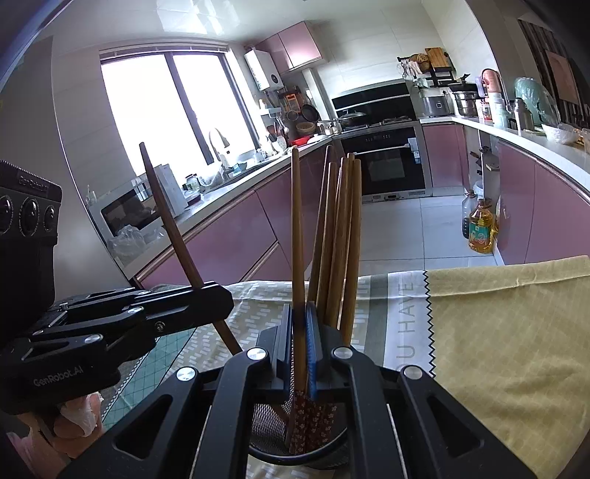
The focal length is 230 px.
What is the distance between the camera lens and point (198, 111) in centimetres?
153.1

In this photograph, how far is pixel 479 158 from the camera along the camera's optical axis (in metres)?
1.161

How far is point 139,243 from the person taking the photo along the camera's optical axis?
2.011 ft

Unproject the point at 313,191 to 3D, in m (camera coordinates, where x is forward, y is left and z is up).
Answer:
(1.699, -0.129, 0.494)

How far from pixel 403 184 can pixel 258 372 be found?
7.794 ft

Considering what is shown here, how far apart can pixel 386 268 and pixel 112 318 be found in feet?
4.932

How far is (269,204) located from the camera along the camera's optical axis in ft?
3.986

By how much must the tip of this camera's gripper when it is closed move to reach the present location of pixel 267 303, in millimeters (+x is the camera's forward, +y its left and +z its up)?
(198, 44, -36)

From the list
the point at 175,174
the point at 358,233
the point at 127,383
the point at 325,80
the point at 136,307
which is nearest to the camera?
the point at 136,307

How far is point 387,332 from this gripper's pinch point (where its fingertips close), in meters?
0.143

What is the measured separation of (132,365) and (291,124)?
2.664 m

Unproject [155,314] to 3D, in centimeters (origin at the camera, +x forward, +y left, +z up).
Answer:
(8.7, 6.5, -2.7)

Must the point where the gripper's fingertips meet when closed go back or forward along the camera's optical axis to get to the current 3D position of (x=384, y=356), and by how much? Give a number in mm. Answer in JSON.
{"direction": "forward", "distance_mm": 72}

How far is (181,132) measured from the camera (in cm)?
140.3

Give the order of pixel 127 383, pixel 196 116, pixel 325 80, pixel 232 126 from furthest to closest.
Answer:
pixel 325 80
pixel 232 126
pixel 196 116
pixel 127 383

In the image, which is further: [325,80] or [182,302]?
[325,80]

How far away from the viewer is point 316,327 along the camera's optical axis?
0.100 metres

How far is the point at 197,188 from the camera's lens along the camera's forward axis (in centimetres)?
139.2

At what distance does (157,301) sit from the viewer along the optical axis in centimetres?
9.1

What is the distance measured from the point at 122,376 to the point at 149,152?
1453 mm

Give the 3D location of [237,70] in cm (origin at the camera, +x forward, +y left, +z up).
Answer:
(173.1, 62.3, 194.1)

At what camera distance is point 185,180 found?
56.49 inches

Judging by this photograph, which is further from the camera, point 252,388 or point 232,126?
point 232,126

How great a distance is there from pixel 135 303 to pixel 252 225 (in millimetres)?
1032

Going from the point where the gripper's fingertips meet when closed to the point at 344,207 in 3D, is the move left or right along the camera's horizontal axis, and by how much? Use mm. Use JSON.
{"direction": "right", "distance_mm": 24}

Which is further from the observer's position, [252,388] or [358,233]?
[358,233]

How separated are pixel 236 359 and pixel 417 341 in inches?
7.74
